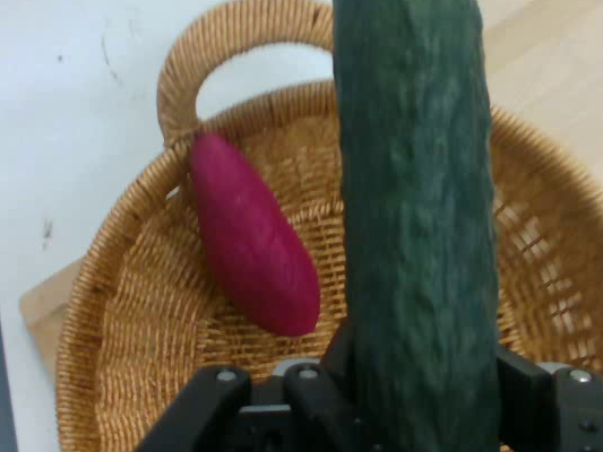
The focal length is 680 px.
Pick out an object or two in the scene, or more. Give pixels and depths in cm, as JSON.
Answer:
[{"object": "basket", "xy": [130, 330], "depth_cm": 36.1}, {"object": "sweet potato", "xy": [252, 236], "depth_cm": 32.9}, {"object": "cucumber", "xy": [415, 206], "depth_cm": 13.7}]

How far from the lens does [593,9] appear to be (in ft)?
1.29

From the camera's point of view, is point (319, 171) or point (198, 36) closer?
point (198, 36)

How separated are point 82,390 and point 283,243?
0.394ft

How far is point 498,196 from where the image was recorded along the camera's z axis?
1.122ft

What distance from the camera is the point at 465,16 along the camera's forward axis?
0.469 feet

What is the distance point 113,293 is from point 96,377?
42mm

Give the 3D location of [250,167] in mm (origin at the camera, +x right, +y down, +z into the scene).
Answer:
(-25, -29, 334)

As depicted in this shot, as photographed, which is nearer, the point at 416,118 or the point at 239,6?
the point at 416,118

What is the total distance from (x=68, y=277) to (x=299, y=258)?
0.521 feet

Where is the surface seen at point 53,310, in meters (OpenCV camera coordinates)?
(-0.149, 0.051, 0.411)

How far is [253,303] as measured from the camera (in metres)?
0.34

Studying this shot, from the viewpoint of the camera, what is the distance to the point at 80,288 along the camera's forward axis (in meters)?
0.33

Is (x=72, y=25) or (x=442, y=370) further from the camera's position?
(x=72, y=25)

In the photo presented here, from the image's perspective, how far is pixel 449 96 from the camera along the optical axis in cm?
13.9

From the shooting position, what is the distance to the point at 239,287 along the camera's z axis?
0.34 meters

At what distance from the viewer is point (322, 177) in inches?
15.13
